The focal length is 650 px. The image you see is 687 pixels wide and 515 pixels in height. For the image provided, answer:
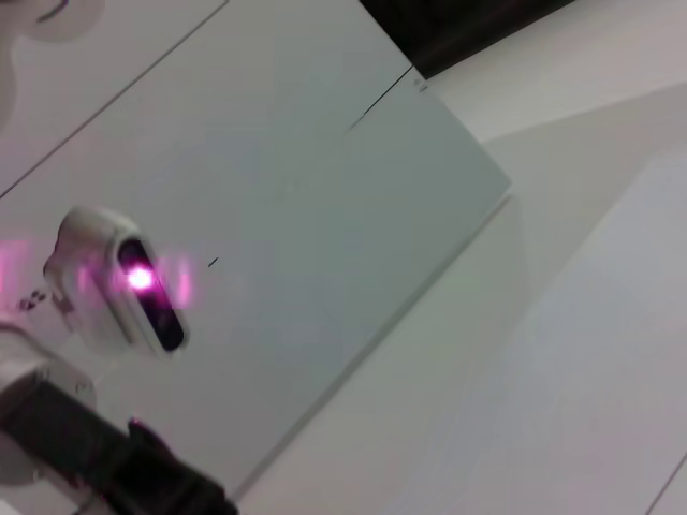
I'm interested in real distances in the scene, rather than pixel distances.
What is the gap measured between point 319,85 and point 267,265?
378 mm

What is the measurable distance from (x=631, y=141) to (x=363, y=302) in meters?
0.58

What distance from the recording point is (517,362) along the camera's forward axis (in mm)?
942

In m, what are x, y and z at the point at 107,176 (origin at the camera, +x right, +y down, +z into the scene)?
(-0.443, -0.153, 1.194)

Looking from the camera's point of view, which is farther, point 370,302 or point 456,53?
point 456,53

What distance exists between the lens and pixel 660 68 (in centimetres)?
128.0

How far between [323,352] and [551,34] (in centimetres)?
125.0

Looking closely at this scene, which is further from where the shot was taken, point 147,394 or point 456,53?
point 456,53

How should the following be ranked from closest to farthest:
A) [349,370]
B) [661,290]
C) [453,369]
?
[661,290]
[453,369]
[349,370]

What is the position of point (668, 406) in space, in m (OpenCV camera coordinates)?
(0.339, 0.156, 0.701)

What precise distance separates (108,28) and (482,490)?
1.00 meters

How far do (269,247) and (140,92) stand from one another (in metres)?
0.37

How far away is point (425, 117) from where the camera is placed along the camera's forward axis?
1.38 metres

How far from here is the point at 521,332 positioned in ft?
3.24

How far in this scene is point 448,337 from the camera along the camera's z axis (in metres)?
1.14

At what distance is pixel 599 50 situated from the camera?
5.186 feet

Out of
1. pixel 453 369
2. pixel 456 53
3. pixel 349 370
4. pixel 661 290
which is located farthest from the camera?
pixel 456 53

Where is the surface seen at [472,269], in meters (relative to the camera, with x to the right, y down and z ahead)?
(0.237, 0.019, 1.261)

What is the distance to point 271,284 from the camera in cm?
128.3

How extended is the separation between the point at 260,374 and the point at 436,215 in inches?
19.46

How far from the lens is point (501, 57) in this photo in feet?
7.11

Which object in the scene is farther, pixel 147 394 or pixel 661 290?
pixel 147 394

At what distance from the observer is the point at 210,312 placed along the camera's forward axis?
1250 mm
